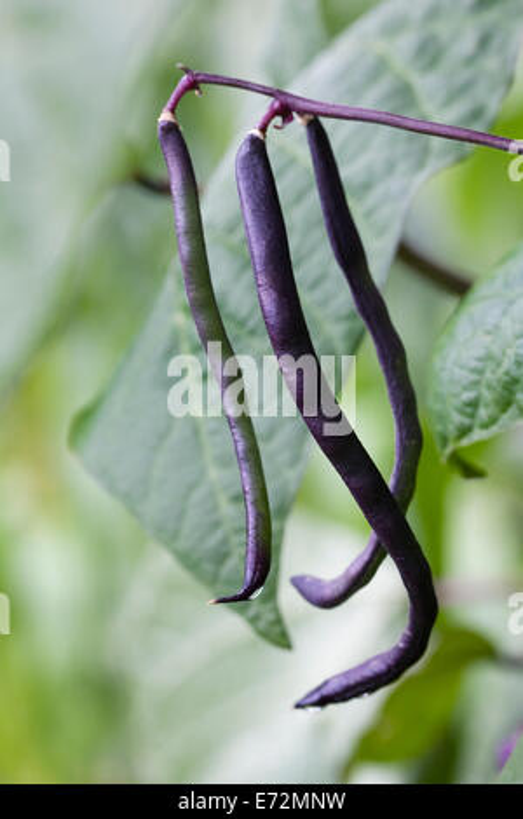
1. What's the grasp width for the long purple bean pod at (330, 431), in cm?
0.8 cm
2. From this vantage point, how far off is the long purple bean pod at (330, 431), in cm?
39.8 cm
